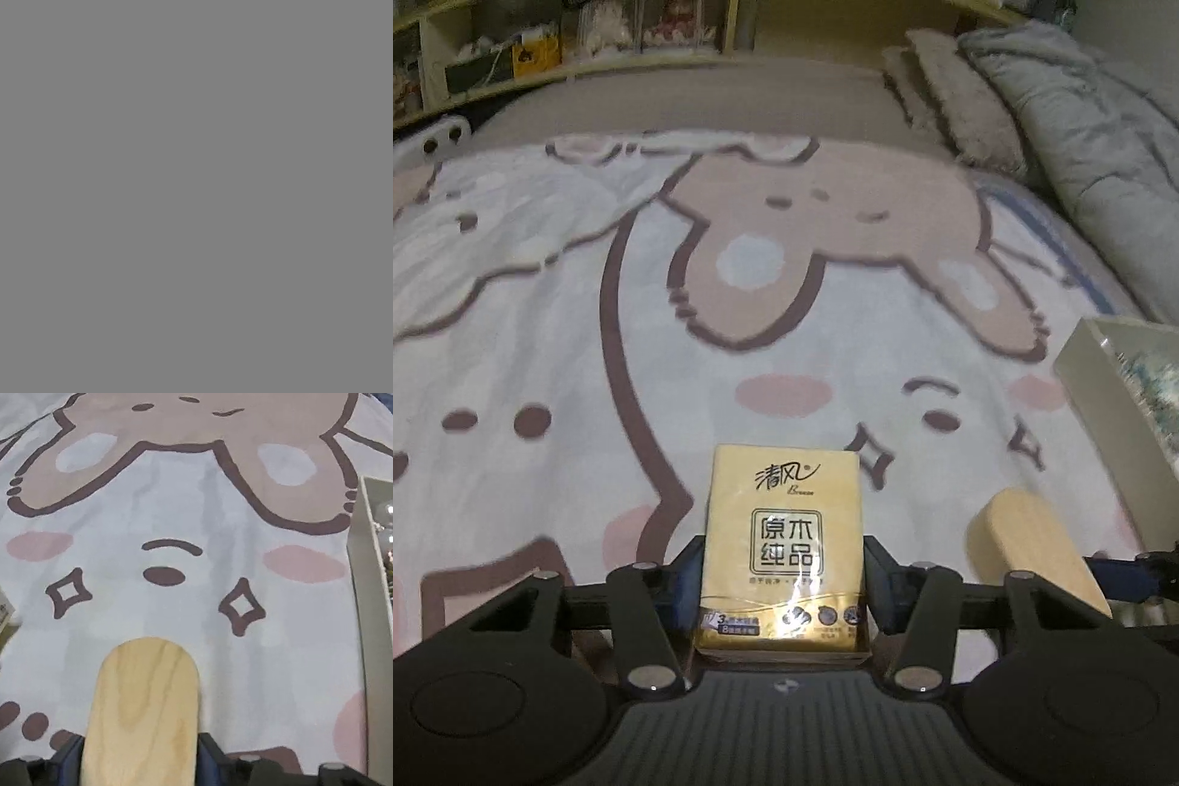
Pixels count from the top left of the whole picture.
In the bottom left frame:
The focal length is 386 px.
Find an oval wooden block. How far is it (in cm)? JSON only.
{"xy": [141, 744], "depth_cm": 12.9}
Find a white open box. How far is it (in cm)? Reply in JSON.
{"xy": [375, 619], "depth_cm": 14.9}
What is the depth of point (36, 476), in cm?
29.2
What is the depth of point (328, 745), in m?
0.151
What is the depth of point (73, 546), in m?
0.241
